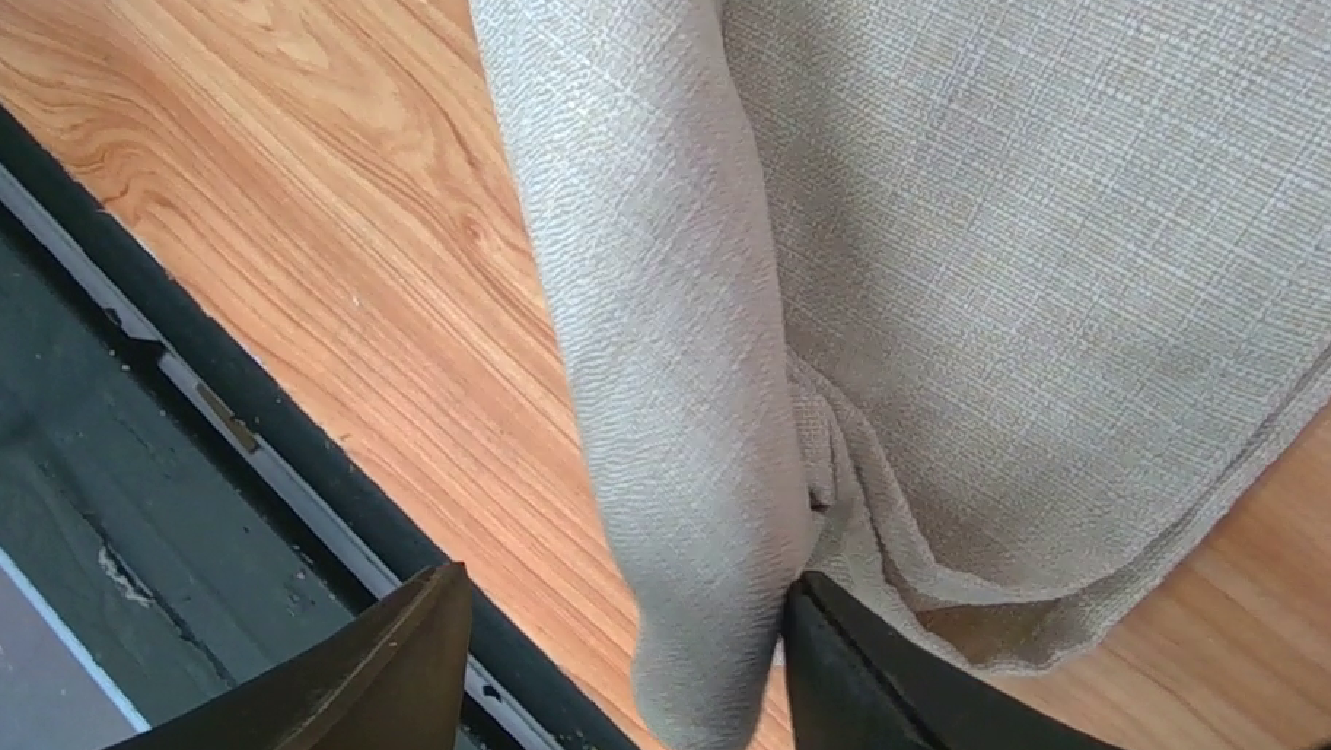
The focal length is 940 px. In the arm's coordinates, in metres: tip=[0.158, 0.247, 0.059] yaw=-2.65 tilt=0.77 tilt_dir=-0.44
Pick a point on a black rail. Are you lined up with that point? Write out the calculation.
Black rail: pixel (31, 394)
Going straight down, the gripper lands at: (630, 581)
Offset right in the image ≈ -0.260 m
Offset up in the image ≈ 0.000 m
Image right, in the arm's axes = (cos(yaw), sin(yaw)) = (cos(-2.65), sin(-2.65)) = (-0.882, -0.472)
Image up, in the arm's axes = (-sin(yaw), cos(yaw)) = (0.472, -0.882)
Move = offset right · image right + offset up · image up = -0.260 · (-0.882, -0.472) + 0.000 · (0.472, -0.882) = (0.229, 0.123) m
Goal = tip + move = (0.158, 0.247) + (0.229, 0.123) = (0.387, 0.370) m
Distance to move = √(0.229² + 0.123²) = 0.260 m
Lined up (within 0.02 m)? 0.260 ≥ 0.02, so no
